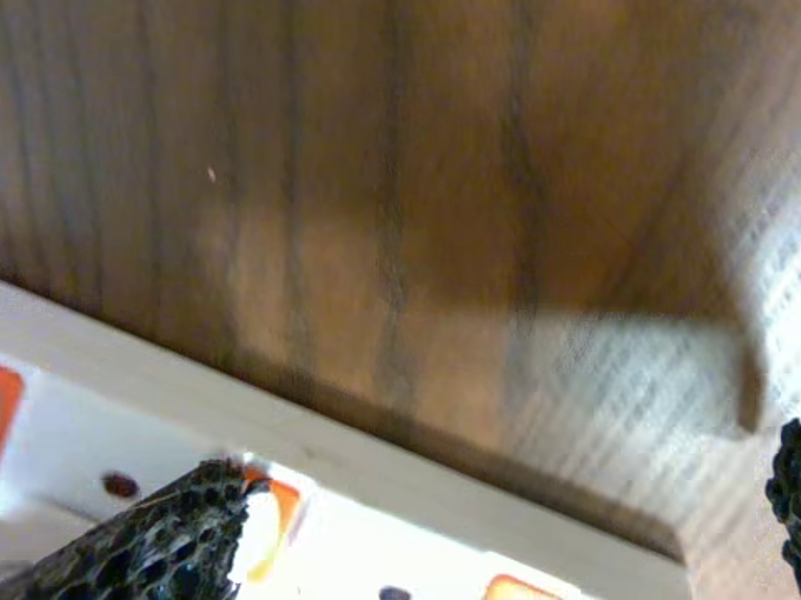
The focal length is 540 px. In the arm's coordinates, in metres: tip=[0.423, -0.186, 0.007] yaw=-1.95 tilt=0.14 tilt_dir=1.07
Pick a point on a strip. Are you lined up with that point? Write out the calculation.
Strip: pixel (371, 517)
Where the gripper would land: (493, 439)
Error right in the image ≈ -0.019 m
Error up in the image ≈ -0.006 m
Image right, in the arm's axes = (cos(yaw), sin(yaw)) = (cos(-1.95), sin(-1.95)) = (-0.370, -0.929)
Image up, in the arm's axes = (-sin(yaw), cos(yaw)) = (0.929, -0.370)
Move = error right × image right + error up × image up = -0.019 × (-0.370, -0.929) + (-0.006) × (0.929, -0.370) = (0.001, 0.020) m
Goal = tip + move = (0.423, -0.186) + (0.001, 0.020) = (0.424, -0.166) m
Length of the move = √(0.001² + 0.020²) = 0.02002 m
Lined up (within 0.02 m)? 0.02002 ≥ 0.02, so no
